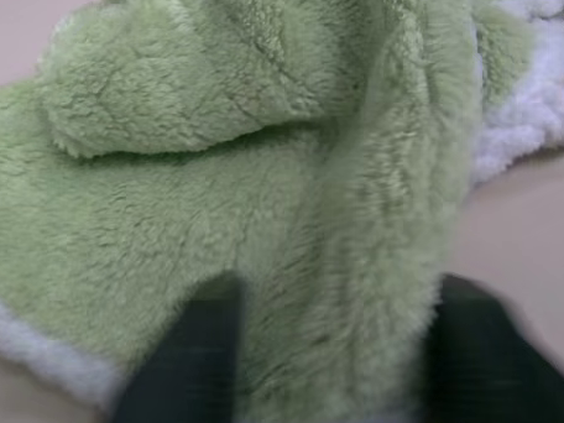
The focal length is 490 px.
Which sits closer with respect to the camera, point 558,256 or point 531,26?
point 558,256

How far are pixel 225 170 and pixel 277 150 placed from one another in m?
0.013

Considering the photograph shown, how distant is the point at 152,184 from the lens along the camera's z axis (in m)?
0.113

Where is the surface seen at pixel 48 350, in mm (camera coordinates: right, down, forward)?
(-47, 28, 95)

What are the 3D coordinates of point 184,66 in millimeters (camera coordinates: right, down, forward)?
(-21, -31, 106)

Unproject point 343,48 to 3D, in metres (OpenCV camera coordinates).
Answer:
(0.012, -0.032, 0.097)

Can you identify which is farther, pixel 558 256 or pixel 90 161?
pixel 90 161

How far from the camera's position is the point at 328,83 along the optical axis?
3.94 inches

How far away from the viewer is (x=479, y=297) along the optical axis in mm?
83

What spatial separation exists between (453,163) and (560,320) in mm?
33

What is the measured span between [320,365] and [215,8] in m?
0.075

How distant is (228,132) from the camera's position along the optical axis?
110 mm

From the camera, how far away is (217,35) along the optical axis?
10.5 cm

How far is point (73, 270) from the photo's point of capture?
0.341 ft

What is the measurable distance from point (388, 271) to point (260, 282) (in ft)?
0.089

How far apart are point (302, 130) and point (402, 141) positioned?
0.034m

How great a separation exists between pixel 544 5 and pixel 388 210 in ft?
0.254

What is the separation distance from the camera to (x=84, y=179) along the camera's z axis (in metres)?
0.117

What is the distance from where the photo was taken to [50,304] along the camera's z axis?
0.100 m

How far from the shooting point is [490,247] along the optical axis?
0.088 metres

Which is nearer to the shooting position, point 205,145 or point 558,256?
point 558,256
